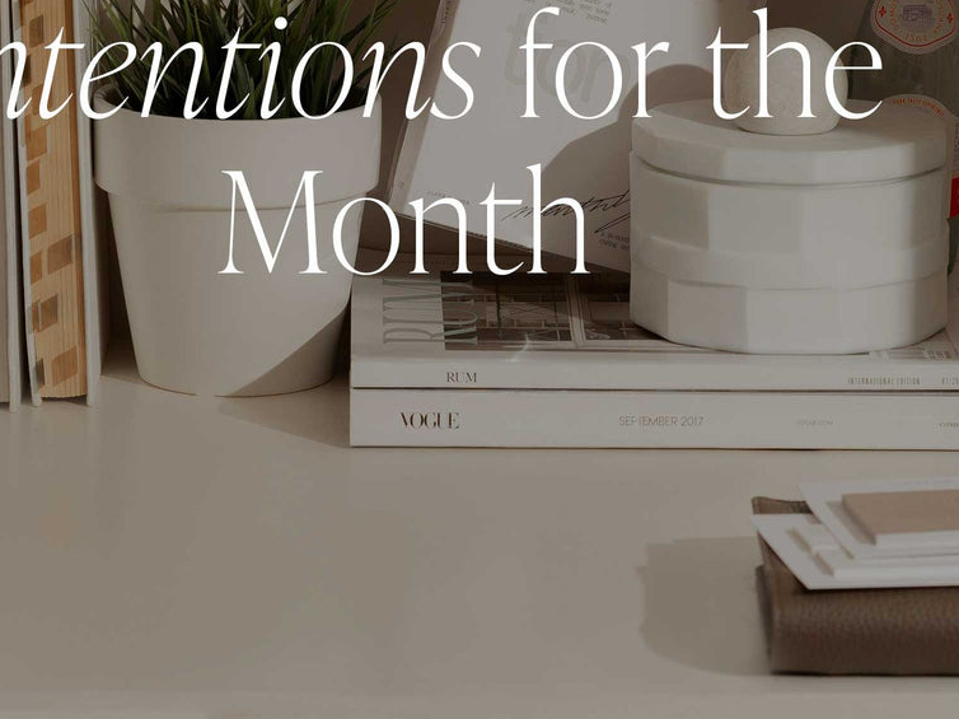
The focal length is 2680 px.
please estimate depth for the white ceramic planter
Report lengths in cm. Round it.
~120 cm
Report the depth value at the stack of magazines at 646,378. Report lengths in cm. Round it.
~117 cm
how far away is the white ceramic lidded jar from the camera in this shot
Report lengths in cm. Round it.
~116 cm
the camera and the green potted plant more than 60 cm apart?
yes
Need depth of the glass bottle from the camera. Report lengths in cm. Round it.
~125 cm
In three-dimensional space, how far apart are the green potted plant at 249,134 and the white ceramic lidded jar at 787,233? Report lengths in cm. Round it.
~24 cm
How far back from the lens is the surface at 595,514? Report lengths in cm. Round it.
~112 cm
